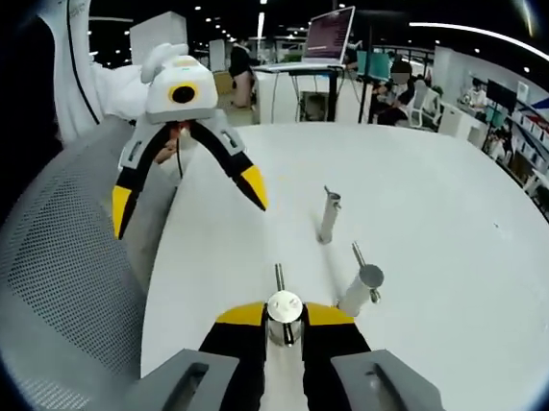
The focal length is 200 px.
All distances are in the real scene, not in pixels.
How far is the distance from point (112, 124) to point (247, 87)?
369.3 centimetres

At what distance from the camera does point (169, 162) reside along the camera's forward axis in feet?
2.663

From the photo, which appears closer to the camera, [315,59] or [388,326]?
[388,326]

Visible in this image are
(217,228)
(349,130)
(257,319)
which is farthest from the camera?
(349,130)

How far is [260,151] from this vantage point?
1.349 ft

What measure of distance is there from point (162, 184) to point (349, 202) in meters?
0.292

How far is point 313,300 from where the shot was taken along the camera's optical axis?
17.5 centimetres

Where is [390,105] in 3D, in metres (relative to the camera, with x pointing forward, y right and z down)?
(1.825, 1.307, -1.149)

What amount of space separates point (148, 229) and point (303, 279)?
212mm

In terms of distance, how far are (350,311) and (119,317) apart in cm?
24.1

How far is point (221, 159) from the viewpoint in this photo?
0.730ft

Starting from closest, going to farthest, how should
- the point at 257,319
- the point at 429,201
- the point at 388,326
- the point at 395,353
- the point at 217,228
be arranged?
1. the point at 257,319
2. the point at 395,353
3. the point at 388,326
4. the point at 217,228
5. the point at 429,201

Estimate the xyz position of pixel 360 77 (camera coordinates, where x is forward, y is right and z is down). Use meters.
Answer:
(1.460, 0.769, -1.170)

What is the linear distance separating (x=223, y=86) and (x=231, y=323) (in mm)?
5389

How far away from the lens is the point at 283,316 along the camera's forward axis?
9.9 cm

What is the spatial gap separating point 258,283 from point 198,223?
0.392ft

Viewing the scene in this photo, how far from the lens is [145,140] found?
17.4 centimetres

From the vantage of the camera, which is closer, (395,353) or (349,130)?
(395,353)

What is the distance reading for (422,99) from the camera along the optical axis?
6.250ft

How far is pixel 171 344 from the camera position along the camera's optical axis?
136 mm

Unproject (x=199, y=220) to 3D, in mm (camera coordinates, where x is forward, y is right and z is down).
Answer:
(260, -100, 19)

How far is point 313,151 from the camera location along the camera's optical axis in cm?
40.6

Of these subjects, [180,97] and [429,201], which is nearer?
[180,97]
